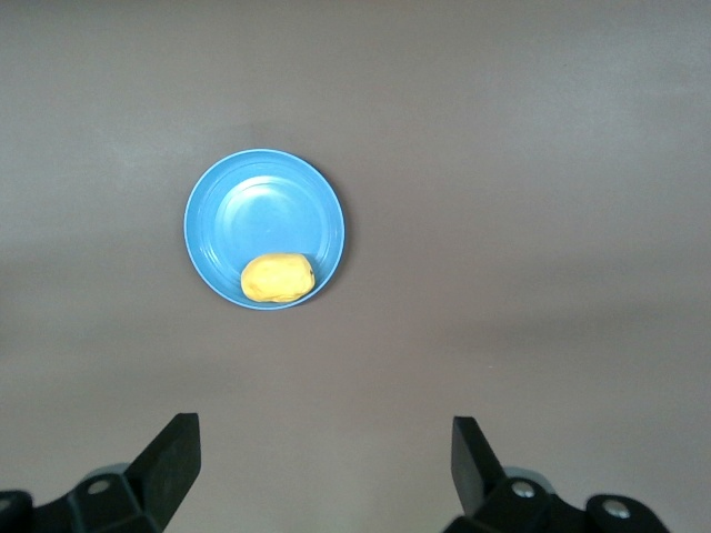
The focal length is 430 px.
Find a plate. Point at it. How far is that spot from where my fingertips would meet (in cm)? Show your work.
Where the fingertips would meet: pixel (329, 424), depth ≈ 16.4 cm
Plate: pixel (250, 205), depth ≈ 55.0 cm
Forward = object depth − fingertip depth = 55.0 − 16.4 = 38.6 cm
Right of the fingertips ≈ -12.7 cm
Down from the fingertips ≈ -13.9 cm
Total distance = √(forward² + right² + down²) = √(38.6² + (-12.7)² + (-13.9)²) = 42.9 cm
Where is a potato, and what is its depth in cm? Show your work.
Location: (279, 279)
Edge pixels: (241, 278), (314, 278)
Size in pixels = 314 − 241 = 73 px
Actual size ≈ 8.9 cm
Depth = focal length × actual size / size in pixels = 430 × 8.9 / 73 = 52.4 cm
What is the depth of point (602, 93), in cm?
51.6
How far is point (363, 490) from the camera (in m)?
0.61
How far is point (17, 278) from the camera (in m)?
0.58
